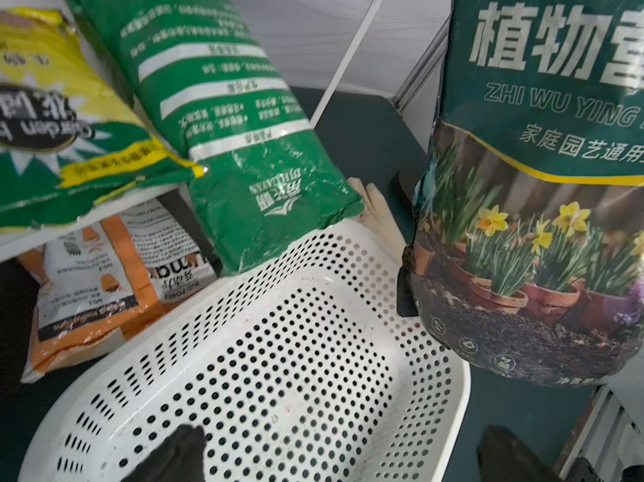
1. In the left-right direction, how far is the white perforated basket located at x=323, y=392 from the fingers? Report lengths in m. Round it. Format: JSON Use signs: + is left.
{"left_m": 0.02}
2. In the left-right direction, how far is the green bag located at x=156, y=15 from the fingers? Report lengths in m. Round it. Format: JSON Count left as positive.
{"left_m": 0.10}
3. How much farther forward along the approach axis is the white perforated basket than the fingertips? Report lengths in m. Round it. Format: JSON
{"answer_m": 0.20}
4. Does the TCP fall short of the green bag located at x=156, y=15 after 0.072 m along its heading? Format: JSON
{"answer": true}
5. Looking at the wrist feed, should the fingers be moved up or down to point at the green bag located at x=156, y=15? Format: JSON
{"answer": "up"}
